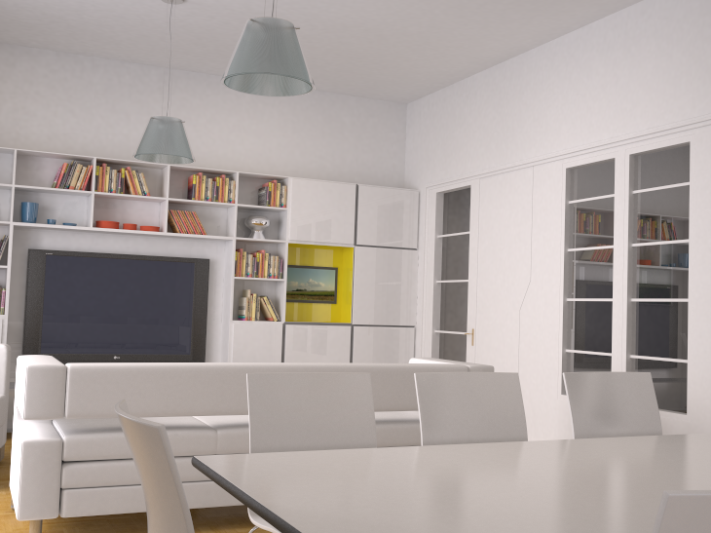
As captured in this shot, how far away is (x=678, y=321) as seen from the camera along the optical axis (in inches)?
230

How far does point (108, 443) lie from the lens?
429cm

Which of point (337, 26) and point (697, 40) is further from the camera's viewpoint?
point (337, 26)

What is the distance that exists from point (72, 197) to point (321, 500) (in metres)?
6.83

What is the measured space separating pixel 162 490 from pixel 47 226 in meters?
6.56

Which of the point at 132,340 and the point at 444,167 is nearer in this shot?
the point at 132,340

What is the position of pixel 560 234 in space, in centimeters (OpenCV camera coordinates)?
(168, -26, 702)

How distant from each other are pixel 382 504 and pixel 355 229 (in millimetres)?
7138

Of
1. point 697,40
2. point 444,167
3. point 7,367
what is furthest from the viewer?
point 444,167

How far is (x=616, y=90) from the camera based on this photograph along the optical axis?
6.47m

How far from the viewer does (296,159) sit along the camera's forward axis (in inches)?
362

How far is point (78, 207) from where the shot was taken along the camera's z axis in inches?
323

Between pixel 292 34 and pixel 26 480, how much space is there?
247cm

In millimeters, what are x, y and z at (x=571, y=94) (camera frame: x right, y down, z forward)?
(1765, -1410, 6979)

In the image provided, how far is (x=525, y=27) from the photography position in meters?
6.97

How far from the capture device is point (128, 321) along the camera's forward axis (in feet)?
27.2

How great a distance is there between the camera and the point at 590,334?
6.67 m

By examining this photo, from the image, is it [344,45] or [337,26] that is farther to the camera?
[344,45]

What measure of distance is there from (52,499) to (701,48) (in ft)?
15.8

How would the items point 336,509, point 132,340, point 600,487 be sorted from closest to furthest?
point 336,509 → point 600,487 → point 132,340

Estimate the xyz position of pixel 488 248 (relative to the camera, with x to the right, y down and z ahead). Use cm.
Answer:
(124, -16, 802)

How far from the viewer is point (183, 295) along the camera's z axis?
850cm

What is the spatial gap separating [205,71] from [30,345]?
3.13 meters
